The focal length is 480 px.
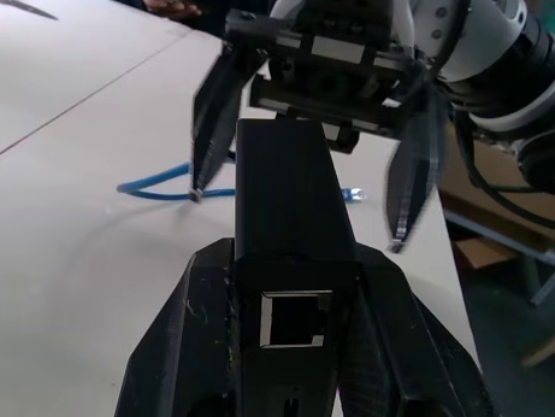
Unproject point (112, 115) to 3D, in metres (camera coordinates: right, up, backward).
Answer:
(-0.153, 0.086, -0.427)

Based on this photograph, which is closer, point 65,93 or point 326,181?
point 326,181

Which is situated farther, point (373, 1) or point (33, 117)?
point (33, 117)

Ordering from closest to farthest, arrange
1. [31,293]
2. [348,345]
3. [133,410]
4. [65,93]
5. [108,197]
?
[133,410]
[348,345]
[31,293]
[108,197]
[65,93]

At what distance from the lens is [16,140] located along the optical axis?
0.35 meters

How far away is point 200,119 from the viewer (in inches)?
6.23

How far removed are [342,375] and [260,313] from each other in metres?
0.02

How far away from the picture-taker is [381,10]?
178 millimetres

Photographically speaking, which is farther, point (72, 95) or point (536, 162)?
point (72, 95)

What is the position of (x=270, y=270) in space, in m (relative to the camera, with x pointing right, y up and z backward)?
(-0.001, -0.010, -0.075)

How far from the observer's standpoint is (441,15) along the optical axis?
0.24 meters

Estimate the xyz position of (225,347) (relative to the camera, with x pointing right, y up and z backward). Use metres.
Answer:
(-0.007, -0.019, -0.062)

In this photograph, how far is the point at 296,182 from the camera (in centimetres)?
9.5

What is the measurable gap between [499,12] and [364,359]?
24.0 centimetres

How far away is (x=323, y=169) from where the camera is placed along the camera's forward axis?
0.10 m

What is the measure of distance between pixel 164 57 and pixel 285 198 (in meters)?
0.55

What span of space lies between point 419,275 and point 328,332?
1.032 ft

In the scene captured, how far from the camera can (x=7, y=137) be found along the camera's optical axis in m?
0.34

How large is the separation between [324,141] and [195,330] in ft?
0.21

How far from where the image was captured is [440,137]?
0.505ft

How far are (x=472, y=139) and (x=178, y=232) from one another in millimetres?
203

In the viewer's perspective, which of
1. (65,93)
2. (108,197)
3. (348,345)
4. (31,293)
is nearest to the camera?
(348,345)

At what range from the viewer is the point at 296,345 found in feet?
0.27
